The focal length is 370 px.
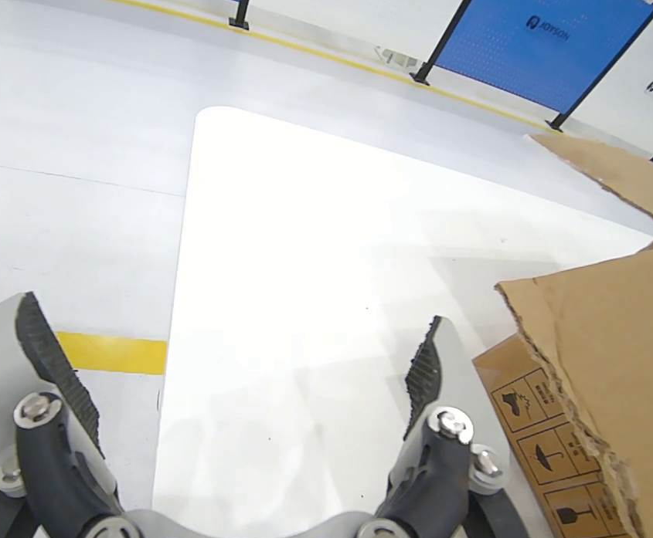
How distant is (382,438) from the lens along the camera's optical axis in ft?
0.82

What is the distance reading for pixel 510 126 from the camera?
322.3 centimetres

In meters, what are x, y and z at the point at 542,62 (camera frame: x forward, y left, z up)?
(3.244, -1.639, 1.585)

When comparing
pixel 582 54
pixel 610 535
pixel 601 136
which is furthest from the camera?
pixel 601 136

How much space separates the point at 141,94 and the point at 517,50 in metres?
2.84

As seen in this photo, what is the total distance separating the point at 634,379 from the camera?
7.04 inches

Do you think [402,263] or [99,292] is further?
[99,292]

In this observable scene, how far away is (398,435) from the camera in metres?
0.26

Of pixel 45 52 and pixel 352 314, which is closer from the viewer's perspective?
pixel 352 314

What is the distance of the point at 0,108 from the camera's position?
1.15m

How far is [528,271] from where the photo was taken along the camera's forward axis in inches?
19.16

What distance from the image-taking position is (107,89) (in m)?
1.47

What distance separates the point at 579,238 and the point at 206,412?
623 mm

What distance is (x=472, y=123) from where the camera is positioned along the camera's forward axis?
9.577 feet

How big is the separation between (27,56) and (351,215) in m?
1.86

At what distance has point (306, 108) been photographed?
6.782 ft

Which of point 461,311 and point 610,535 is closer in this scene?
point 610,535

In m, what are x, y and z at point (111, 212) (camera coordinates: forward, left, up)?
(1.083, 0.675, 0.187)

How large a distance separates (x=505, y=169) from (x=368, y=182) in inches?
96.08

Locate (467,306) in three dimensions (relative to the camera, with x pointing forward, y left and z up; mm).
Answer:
(387, -134, -37)

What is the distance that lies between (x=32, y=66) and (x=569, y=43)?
3.62 m

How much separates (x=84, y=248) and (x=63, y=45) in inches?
49.93

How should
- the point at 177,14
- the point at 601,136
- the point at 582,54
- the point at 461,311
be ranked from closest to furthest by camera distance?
the point at 461,311, the point at 177,14, the point at 582,54, the point at 601,136
